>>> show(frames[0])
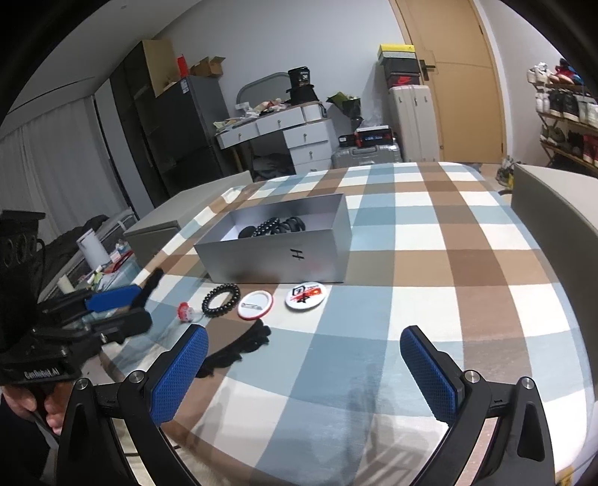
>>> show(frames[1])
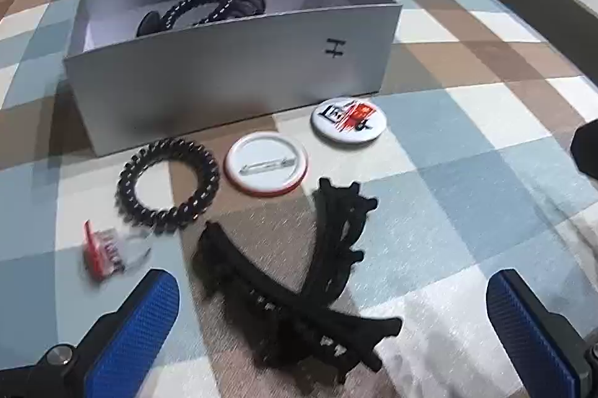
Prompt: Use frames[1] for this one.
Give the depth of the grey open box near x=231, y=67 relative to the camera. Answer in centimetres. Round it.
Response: 18 centimetres

